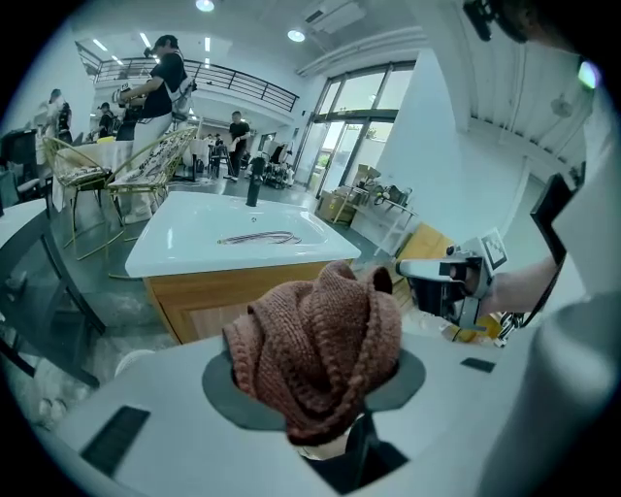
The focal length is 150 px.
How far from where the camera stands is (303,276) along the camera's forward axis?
0.409 m

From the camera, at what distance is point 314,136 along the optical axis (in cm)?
370.7

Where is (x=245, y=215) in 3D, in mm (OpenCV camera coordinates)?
(-233, -122, 488)

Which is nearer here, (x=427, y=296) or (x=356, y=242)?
(x=427, y=296)

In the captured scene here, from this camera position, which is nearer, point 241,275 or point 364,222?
point 241,275

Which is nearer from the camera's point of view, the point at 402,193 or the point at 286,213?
the point at 286,213

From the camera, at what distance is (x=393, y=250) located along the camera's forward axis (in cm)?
214.2

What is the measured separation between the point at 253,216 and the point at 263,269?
11.06 inches

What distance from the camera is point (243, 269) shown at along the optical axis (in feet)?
0.922

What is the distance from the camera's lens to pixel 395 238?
82.30 inches

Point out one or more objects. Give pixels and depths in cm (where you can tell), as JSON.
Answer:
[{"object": "reddish-brown knitted cloth", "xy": [314, 340]}, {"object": "wooden cabinet doors", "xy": [229, 295], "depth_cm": 30.3}]

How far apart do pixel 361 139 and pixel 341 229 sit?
7.896ft

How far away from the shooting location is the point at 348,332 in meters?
0.071

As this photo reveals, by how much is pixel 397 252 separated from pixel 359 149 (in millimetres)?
2595

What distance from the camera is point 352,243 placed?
212.3 centimetres

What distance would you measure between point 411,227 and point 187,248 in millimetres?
2572

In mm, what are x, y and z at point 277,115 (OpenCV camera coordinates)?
(-1198, -4824, 4054)

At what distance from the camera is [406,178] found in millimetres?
2068
